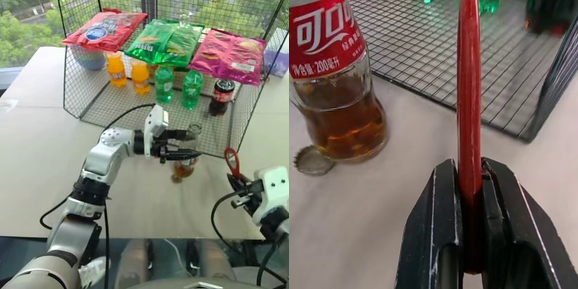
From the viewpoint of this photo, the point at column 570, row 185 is 161 millimeters away.
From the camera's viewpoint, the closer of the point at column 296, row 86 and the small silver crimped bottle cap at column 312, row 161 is the point at column 296, row 86.
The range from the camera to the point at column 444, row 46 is 280 millimeters.
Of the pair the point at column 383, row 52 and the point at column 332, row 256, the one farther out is the point at column 383, row 52.
